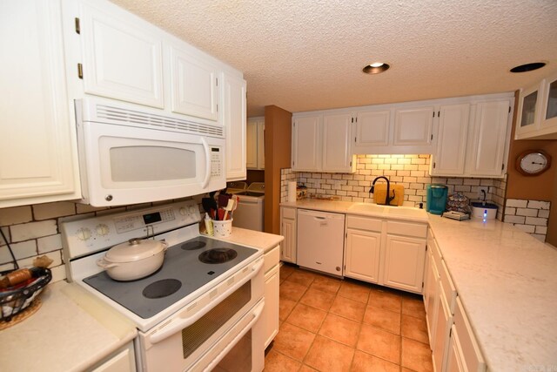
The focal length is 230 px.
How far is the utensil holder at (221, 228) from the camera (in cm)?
176.3
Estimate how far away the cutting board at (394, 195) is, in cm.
292.2
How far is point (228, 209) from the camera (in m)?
1.773
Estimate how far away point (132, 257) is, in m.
1.121
